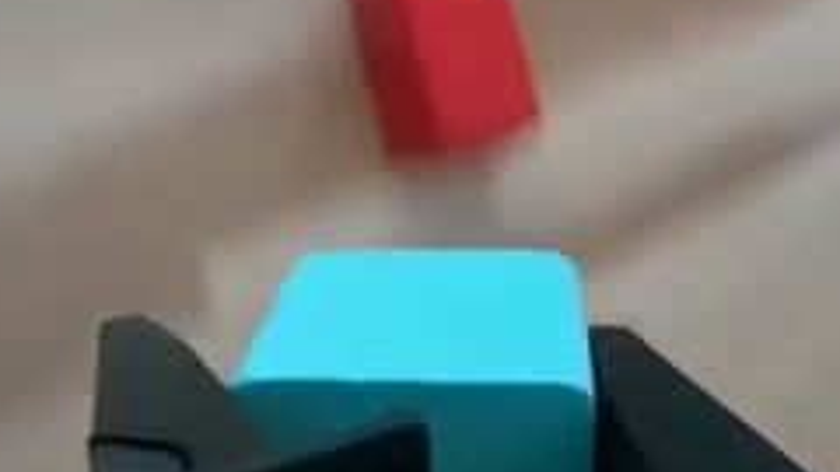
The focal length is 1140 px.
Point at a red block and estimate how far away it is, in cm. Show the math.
Position in the image: (435, 22)
Edges: (357, 43), (509, 3)
Size in the image = √((509 - 357)² + (43 - 3)²) = 157 px
Physical size ≈ 3.9 cm
Distance from the camera = focal length × physical size / size in the image = 1140 × 3.9 / 157 = 28.3 cm
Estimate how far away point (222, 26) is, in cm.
27.5
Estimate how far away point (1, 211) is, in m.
0.24
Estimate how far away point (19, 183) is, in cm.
24.8
